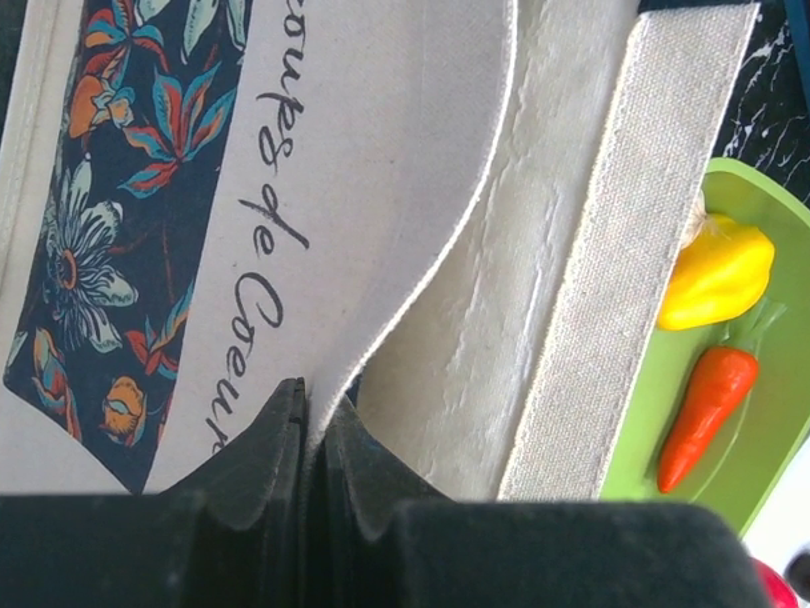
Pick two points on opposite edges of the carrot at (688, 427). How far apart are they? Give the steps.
Real size: about 13.3 cm
Endpoints: (657, 475), (741, 349)
Size in pixels = sqrt((741 - 657)^2 + (475 - 349)^2) = 151 px
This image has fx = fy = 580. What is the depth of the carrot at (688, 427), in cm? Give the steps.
Distance = focal length * real size / size in pixels = 580 * 13.3 / 151 = 51.1 cm
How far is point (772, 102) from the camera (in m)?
0.467
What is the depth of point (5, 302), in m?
0.299
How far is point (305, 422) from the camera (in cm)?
11.6
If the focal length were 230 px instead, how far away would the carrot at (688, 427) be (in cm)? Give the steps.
Distance = focal length * real size / size in pixels = 230 * 13.3 / 151 = 20.3 cm
